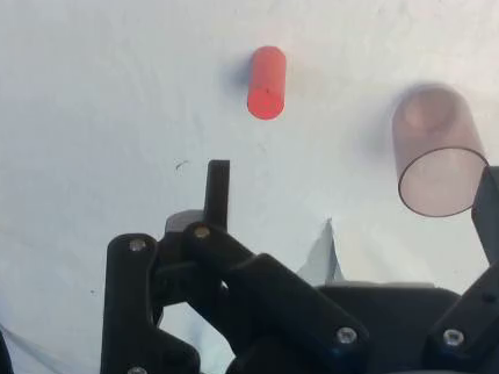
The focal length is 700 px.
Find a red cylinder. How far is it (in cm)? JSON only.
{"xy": [267, 84], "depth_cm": 52.7}
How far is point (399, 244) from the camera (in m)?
0.72
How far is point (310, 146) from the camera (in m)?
0.63
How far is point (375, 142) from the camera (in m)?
0.63
